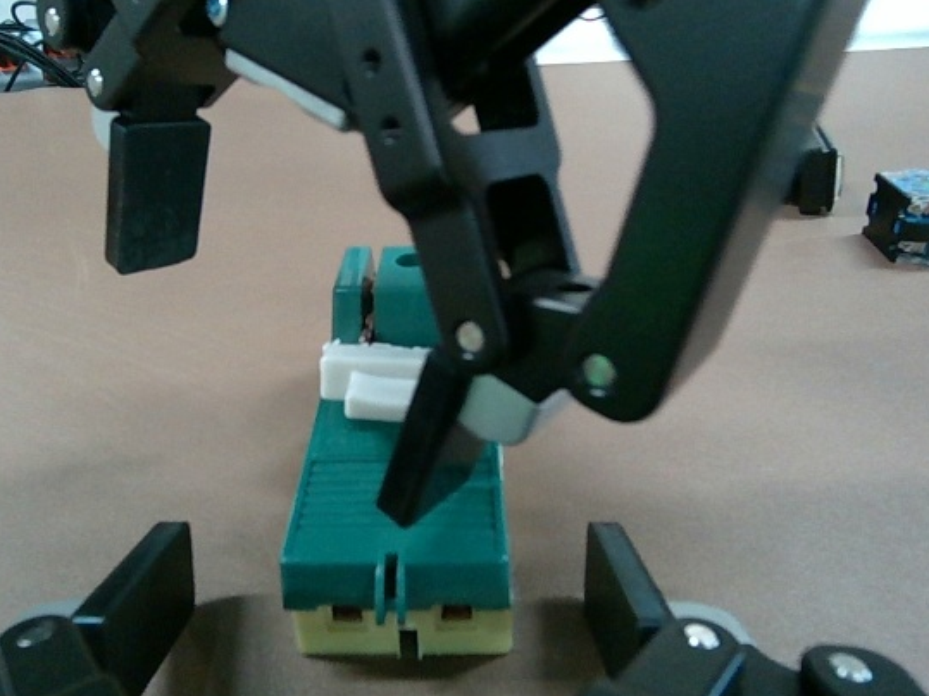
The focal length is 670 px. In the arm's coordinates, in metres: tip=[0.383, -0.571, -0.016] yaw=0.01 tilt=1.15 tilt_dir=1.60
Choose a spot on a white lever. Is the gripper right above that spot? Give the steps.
White lever: at (369, 376)
Going straight down, the gripper lands at: (389, 561)
Offset right in the image ≈ -0.001 m
Offset up in the image ≈ 0.006 m
Image right, in the arm's axes = (cos(yaw), sin(yaw)) = (cos(0.01), sin(0.01)) = (1.000, 0.010)
Image up, in the arm's axes = (-sin(yaw), cos(yaw)) = (-0.010, 1.000)
Move = offset right × image right + offset up × image up = -0.001 × (1.000, 0.010) + 0.006 × (-0.010, 1.000) = (-0.001, 0.006) m
Target = tip + move = (0.383, -0.571) + (-0.001, 0.006) = (0.382, -0.565) m
Distance to move = √((-0.001)² + 0.006²) = 0.006 m
Lined up (within 0.02 m)? 0.006 < 0.02, so yes
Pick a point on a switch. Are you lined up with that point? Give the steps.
Switch: at (349, 512)
Going straight down, the gripper lands at: (389, 561)
Offset right in the image ≈ -0.004 m
Offset up in the image ≈ -0.018 m, after correcting for the viewing angle (in raw pixels, the point is above the landing spot)
Image right, in the arm's axes = (cos(yaw), sin(yaw)) = (cos(0.01), sin(0.01)) = (1.000, 0.010)
Image up, in the arm's axes = (-sin(yaw), cos(yaw)) = (-0.010, 1.000)
Move = offset right × image right + offset up × image up = -0.004 × (1.000, 0.010) + (-0.018) × (-0.010, 1.000) = (-0.004, -0.018) m
Target = tip + move = (0.383, -0.571) + (-0.004, -0.018) = (0.379, -0.589) m
Distance to move = √((-0.004)² + (-0.018)²) = 0.018 m
Lined up (within 0.02 m)? 0.018 < 0.02, so yes
